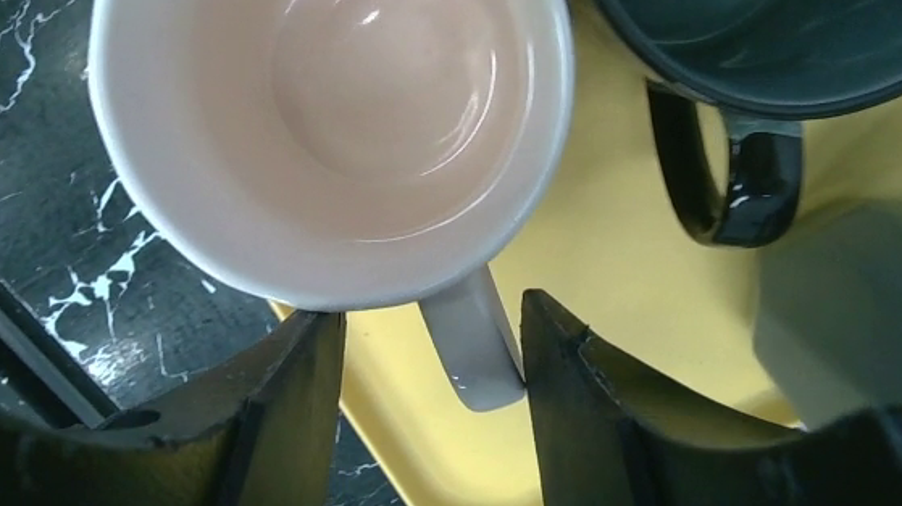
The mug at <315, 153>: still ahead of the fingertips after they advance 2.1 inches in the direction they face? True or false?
False
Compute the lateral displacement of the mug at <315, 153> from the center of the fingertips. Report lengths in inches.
left: 1.0
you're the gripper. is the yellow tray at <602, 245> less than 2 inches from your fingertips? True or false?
False
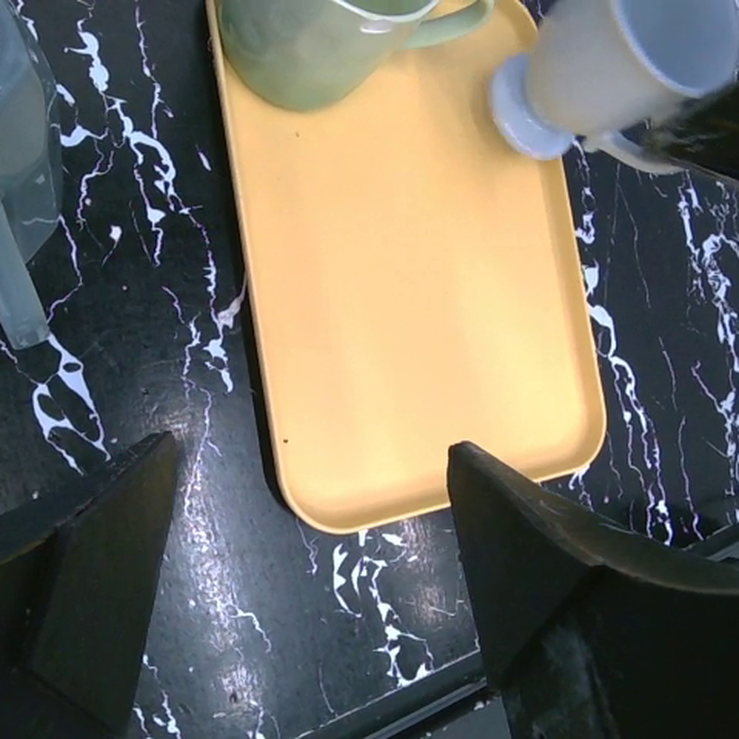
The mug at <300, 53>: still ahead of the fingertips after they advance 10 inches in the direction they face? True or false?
False
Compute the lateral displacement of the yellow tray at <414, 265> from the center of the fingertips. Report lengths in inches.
right: 2.1
